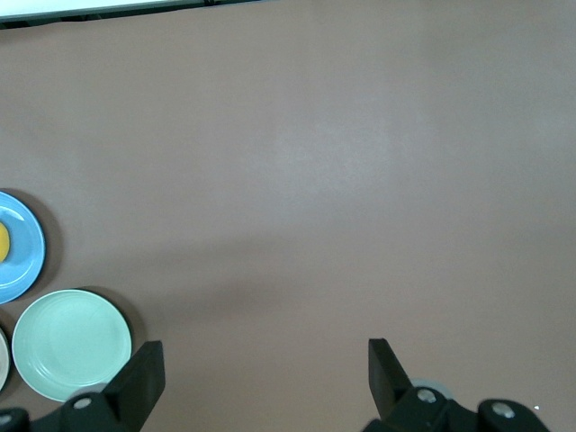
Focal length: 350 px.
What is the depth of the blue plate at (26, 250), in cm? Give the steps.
Actual span ≈ 15.5 cm
Opposite edges: (22, 202), (22, 293)
Apparent span = 293 − 202 = 91 px
Distance = focal length × actual span ÷ apparent span = 350 × 15.5 ÷ 91 = 59.6 cm
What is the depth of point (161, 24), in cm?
58.5
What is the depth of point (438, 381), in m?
0.64
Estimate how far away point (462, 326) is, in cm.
63.8
